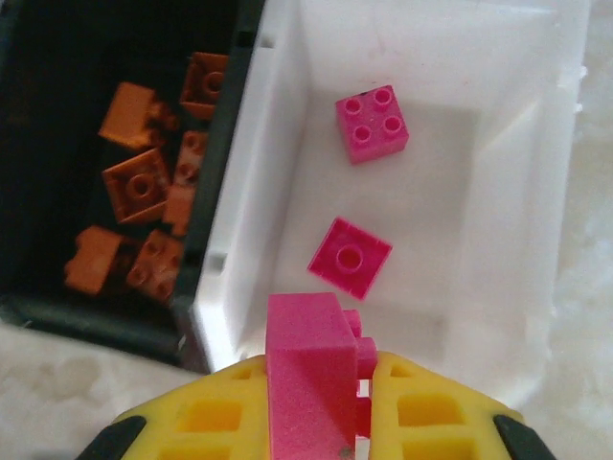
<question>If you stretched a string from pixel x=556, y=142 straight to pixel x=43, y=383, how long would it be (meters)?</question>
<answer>0.288 m</answer>
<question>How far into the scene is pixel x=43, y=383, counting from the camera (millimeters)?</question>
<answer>222 mm</answer>
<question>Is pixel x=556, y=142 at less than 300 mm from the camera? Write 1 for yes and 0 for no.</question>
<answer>1</answer>
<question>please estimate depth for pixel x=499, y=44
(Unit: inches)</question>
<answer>6.1 in</answer>
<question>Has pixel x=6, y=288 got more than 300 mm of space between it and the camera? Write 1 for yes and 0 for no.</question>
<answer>0</answer>
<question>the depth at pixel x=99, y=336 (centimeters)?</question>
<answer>18.5 cm</answer>
